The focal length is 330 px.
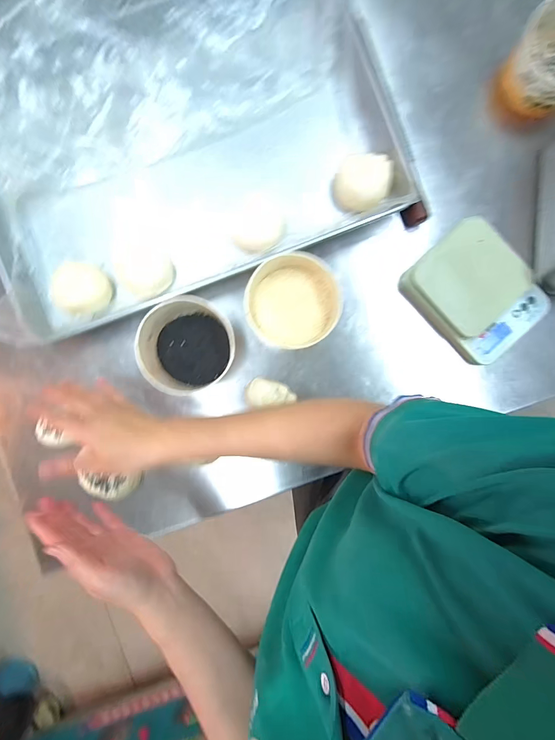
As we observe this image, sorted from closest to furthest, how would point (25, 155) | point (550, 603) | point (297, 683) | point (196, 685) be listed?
point (550, 603) < point (297, 683) < point (196, 685) < point (25, 155)

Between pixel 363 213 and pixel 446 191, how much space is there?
171 mm

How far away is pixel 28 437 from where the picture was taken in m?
0.510

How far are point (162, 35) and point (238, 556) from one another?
5.129 ft

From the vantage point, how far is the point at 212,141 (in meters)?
0.509

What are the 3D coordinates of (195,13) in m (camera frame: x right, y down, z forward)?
(-0.118, -0.509, 0.467)

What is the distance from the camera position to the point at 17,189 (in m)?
0.480

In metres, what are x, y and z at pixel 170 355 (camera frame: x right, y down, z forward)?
(-0.164, -0.022, 0.500)

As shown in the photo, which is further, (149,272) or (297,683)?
(149,272)

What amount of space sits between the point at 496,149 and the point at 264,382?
20.91 inches

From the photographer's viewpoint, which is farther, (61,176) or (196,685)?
(61,176)

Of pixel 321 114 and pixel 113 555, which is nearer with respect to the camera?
pixel 113 555

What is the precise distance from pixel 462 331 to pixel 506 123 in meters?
0.344

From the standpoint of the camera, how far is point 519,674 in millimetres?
123

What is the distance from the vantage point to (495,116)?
524mm

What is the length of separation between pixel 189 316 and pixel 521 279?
50.5cm

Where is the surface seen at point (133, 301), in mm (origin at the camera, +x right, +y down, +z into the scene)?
(-215, -102, 488)

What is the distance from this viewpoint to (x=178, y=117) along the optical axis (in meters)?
0.496

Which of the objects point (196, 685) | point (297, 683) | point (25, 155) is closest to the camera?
point (297, 683)

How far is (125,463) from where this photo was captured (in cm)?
34.4

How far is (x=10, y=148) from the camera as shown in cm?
46.5

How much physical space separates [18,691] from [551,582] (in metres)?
2.026

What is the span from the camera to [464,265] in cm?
49.3
